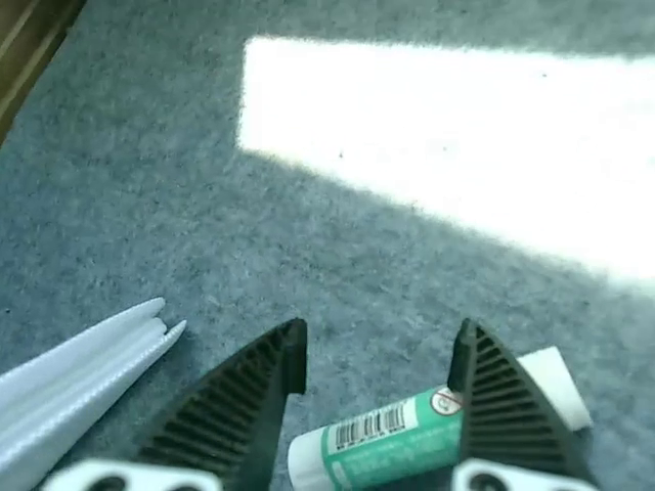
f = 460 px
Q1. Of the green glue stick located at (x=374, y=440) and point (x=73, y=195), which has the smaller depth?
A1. the green glue stick located at (x=374, y=440)

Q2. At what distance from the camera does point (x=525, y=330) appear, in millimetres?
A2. 129 millimetres

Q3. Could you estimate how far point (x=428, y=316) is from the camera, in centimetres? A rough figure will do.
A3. 14 centimetres

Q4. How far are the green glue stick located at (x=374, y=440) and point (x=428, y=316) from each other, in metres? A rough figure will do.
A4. 0.04 metres

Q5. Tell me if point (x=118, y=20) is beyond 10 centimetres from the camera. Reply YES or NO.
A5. YES

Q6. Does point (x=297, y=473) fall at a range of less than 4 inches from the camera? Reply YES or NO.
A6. NO

